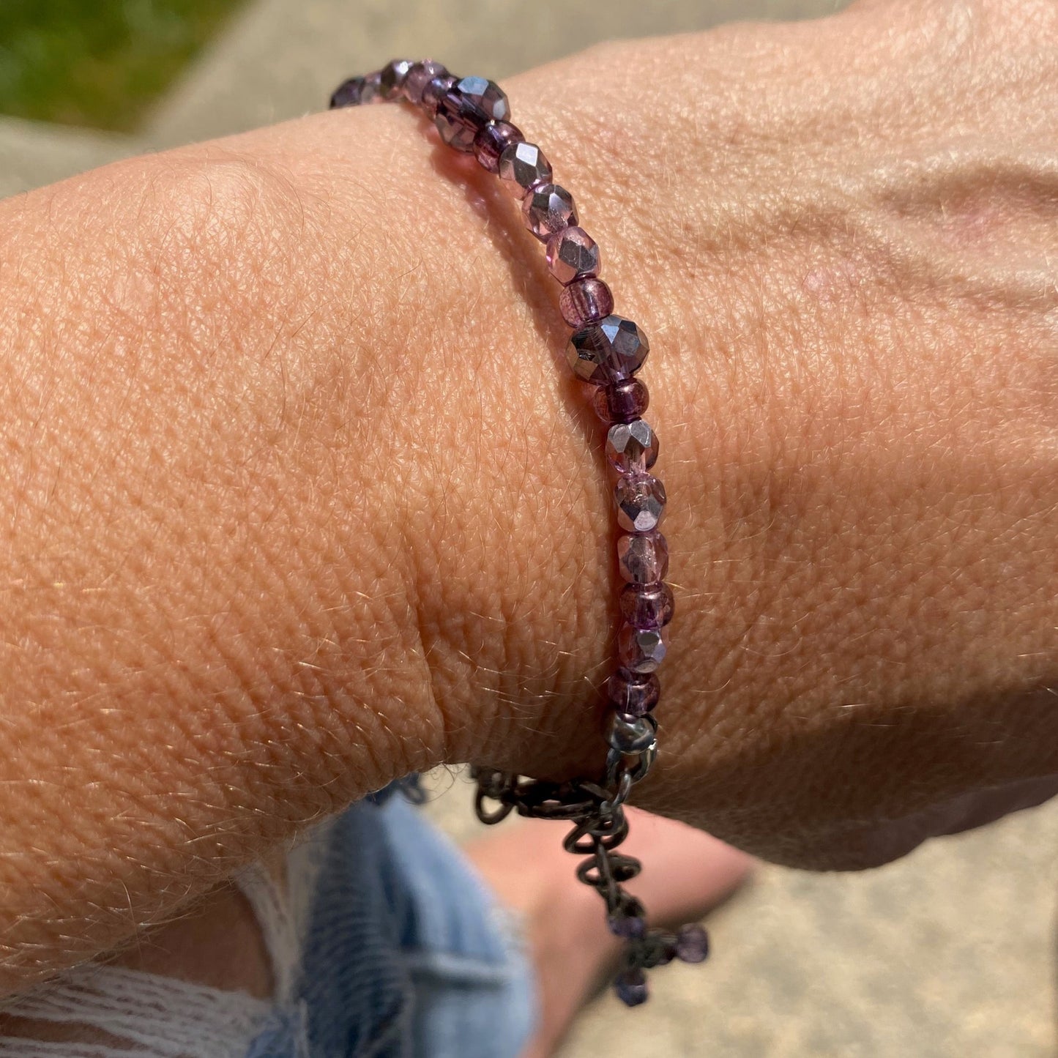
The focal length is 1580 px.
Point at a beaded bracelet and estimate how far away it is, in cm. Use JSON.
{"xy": [635, 504], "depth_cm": 11.4}
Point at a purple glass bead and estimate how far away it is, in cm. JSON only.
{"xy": [608, 351], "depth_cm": 11.3}
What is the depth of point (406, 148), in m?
0.124
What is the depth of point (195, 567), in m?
0.107
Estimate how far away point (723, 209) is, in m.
0.125
